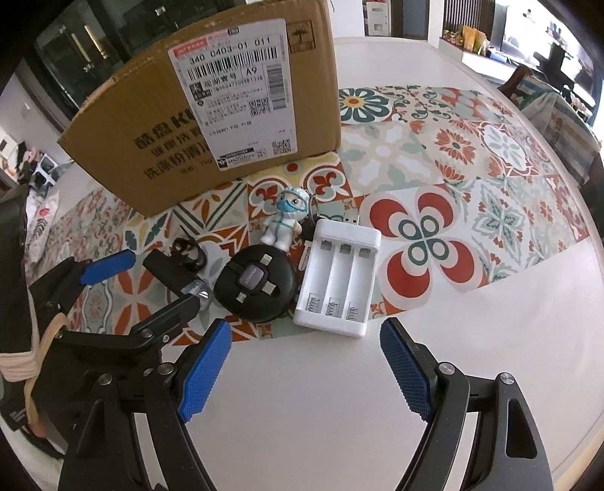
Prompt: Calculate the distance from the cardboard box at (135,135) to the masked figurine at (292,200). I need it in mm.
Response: ~143 mm

